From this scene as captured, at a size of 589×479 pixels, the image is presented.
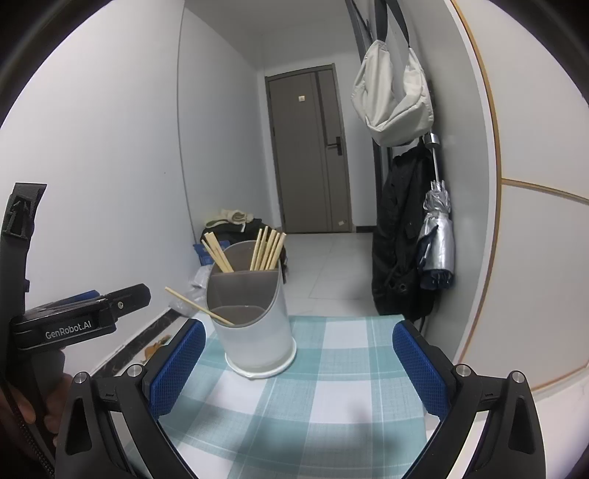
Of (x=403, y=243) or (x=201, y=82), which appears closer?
(x=403, y=243)

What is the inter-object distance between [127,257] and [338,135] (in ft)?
7.27

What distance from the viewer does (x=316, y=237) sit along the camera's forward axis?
97.47 inches

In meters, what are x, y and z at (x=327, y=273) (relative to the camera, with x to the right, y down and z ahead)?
(0.187, 0.132, 1.580)

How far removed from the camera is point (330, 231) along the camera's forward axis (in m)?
2.61

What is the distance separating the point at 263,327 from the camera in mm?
263

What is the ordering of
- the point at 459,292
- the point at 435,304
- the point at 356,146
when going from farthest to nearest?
the point at 356,146, the point at 435,304, the point at 459,292

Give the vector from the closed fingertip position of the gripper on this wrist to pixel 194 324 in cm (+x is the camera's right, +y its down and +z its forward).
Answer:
(-4.9, -0.5, -3.8)

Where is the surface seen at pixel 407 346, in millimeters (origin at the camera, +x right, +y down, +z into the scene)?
(47, 41, 88)

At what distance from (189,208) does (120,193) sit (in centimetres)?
53.3

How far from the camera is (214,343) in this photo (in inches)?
14.55

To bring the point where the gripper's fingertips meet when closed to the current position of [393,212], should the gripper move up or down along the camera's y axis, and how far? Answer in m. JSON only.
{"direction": "up", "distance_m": 0.128}

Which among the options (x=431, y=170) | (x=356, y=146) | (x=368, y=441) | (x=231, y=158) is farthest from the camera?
(x=356, y=146)

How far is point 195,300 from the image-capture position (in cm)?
113.6

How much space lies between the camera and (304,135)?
2272 millimetres

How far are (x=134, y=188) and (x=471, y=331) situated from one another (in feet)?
4.52

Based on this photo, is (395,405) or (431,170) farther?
(431,170)

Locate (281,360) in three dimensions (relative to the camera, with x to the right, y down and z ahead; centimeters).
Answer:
(-2.7, 14.8, 29.6)

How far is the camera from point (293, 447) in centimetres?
18.0

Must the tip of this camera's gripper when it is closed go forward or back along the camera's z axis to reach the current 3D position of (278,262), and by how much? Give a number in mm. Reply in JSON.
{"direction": "forward", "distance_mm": 171}

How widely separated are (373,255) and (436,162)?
0.27 m

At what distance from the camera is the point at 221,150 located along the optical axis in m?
1.61

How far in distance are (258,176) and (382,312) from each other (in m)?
2.09

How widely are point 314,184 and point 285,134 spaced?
0.68 meters

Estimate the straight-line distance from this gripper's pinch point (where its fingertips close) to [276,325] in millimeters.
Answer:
162

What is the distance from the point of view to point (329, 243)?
2209 millimetres

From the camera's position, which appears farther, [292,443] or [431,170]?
[431,170]
